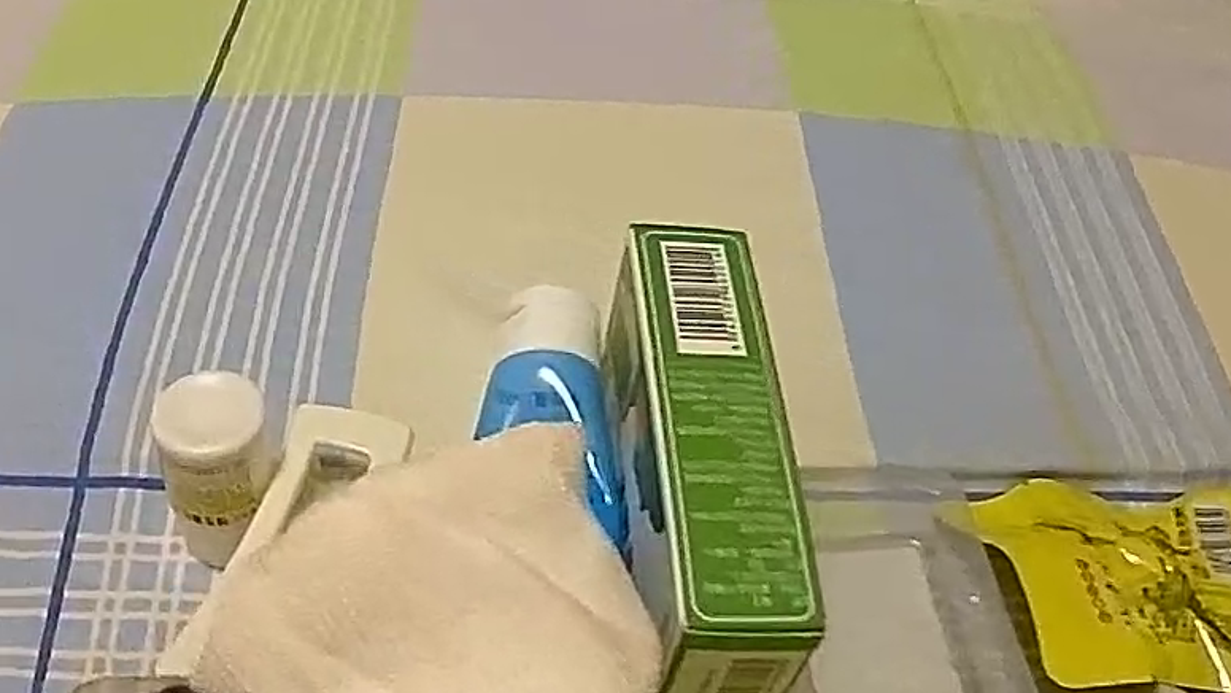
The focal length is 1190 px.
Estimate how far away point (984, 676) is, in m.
0.288
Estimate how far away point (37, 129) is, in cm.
38.7
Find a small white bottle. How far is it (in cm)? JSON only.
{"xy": [210, 417], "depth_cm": 26.6}
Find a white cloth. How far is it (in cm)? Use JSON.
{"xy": [439, 654], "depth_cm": 21.9}
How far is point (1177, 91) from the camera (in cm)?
46.2
